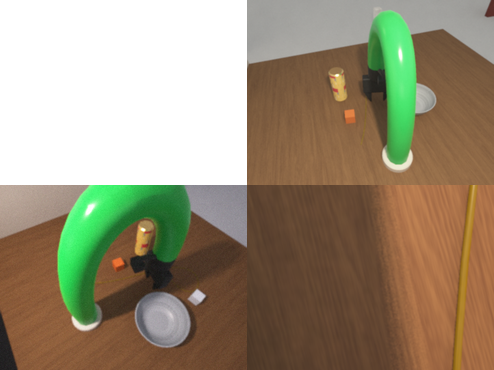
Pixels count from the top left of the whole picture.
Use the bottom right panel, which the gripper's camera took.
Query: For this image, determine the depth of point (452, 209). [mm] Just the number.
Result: 160
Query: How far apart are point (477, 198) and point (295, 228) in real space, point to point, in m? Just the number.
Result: 0.087
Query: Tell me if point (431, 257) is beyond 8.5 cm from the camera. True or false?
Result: true
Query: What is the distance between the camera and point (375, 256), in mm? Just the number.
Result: 155
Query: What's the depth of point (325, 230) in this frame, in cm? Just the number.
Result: 15.3
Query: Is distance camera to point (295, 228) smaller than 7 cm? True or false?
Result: false
